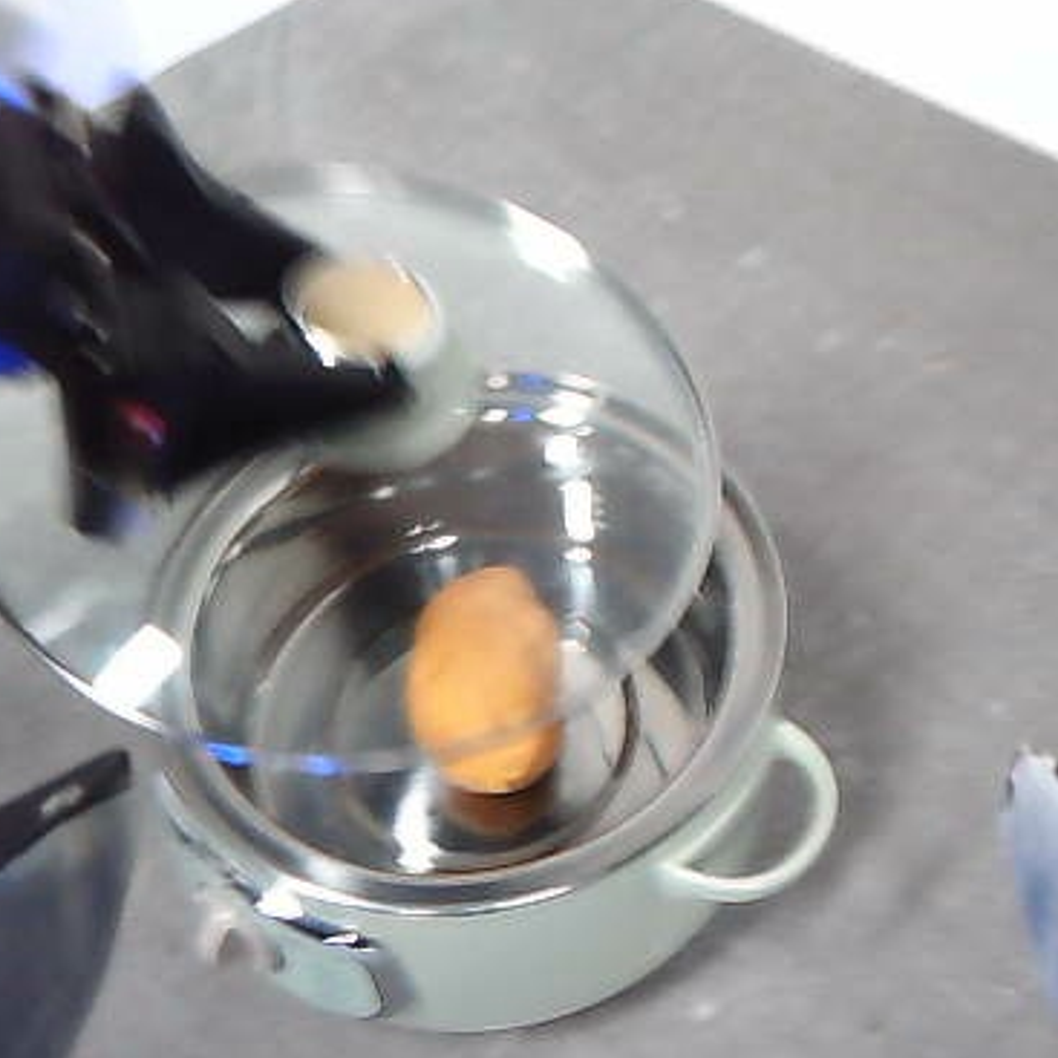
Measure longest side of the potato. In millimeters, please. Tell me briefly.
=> Looks like 91mm.
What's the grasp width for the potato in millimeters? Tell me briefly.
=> Looks like 60mm.
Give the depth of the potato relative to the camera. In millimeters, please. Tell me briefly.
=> Roughly 498mm.
